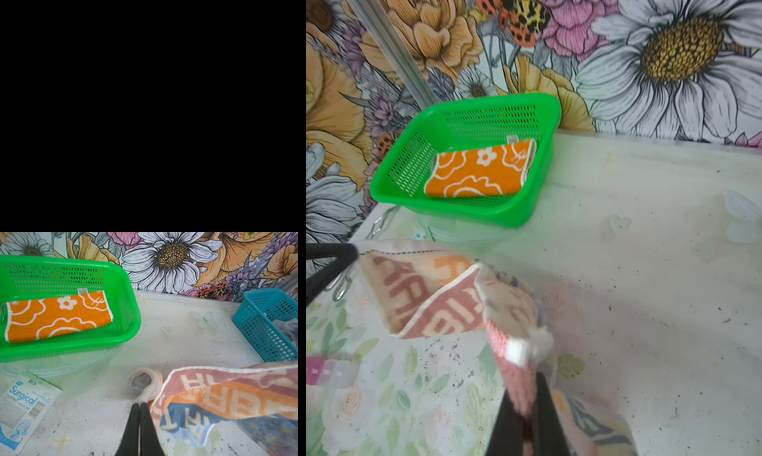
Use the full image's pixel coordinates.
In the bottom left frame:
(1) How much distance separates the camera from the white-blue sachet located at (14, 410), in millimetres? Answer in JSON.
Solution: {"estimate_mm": 227}
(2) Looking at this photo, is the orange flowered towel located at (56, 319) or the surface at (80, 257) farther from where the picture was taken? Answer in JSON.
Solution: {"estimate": "surface at (80, 257)"}
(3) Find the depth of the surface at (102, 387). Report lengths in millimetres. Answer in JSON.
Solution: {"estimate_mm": 298}
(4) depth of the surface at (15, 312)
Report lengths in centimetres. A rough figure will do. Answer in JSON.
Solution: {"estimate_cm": 29}
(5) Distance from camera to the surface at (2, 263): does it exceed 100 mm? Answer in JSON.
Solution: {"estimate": true}
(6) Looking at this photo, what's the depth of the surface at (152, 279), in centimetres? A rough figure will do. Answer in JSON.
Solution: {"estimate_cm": 50}
